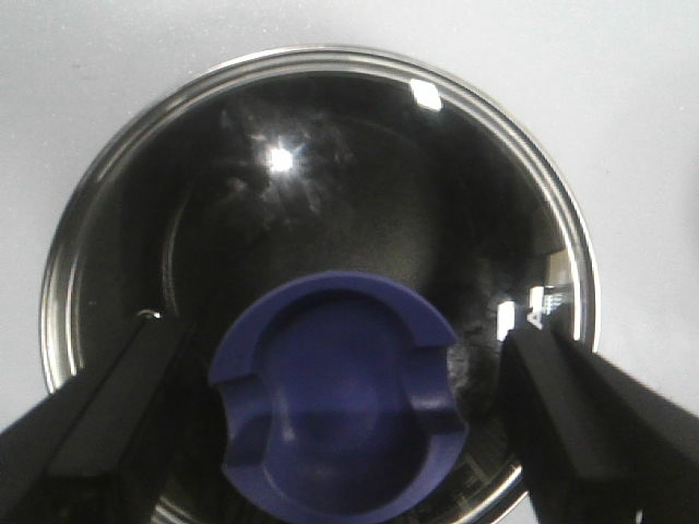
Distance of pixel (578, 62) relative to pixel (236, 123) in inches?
6.3
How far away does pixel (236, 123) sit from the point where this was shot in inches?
8.4
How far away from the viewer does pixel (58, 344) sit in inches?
6.3
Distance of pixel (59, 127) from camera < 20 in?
Yep.
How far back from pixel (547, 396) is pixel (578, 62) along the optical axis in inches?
6.4
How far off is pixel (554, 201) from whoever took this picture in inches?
7.5
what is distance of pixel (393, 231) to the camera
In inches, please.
9.8
